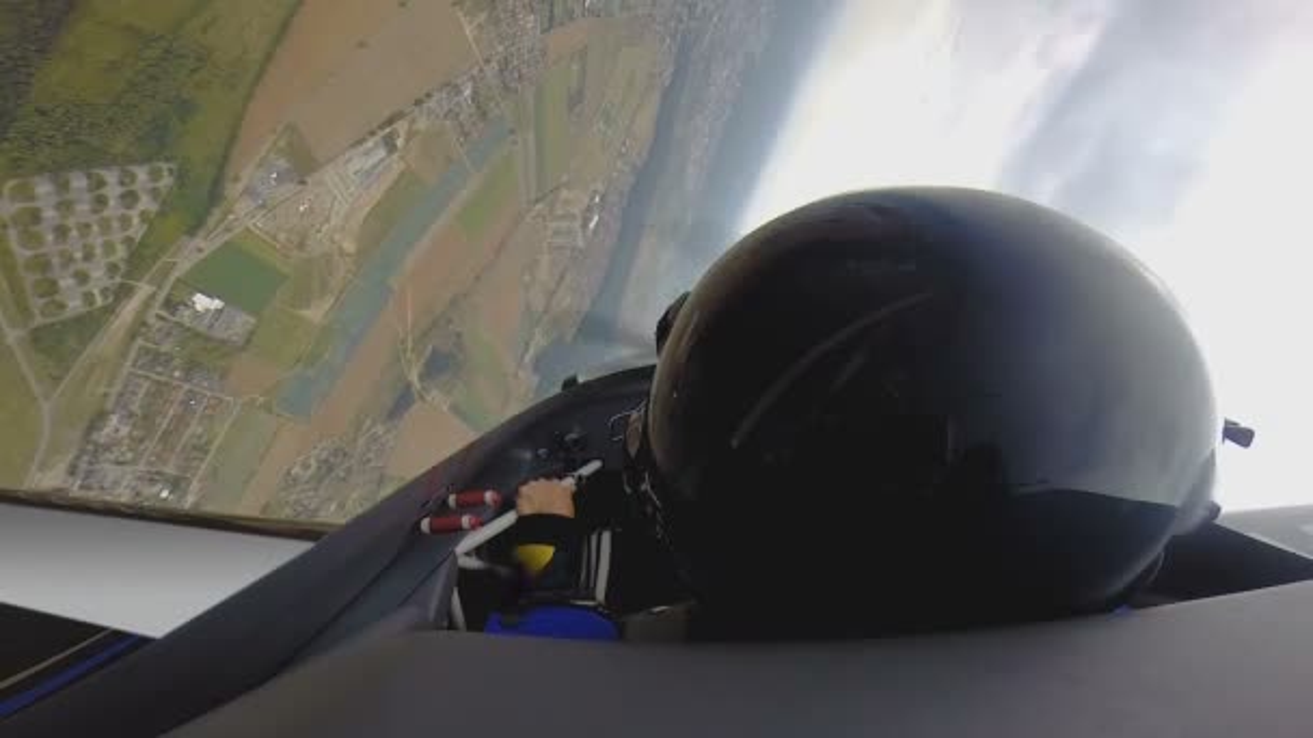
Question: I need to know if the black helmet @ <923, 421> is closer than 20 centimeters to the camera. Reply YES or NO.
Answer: NO.

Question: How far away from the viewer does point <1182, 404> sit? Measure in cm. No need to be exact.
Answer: 37 centimeters.

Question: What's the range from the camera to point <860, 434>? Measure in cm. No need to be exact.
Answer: 36 centimeters.

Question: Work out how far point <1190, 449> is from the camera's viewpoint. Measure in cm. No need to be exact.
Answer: 37 centimeters.

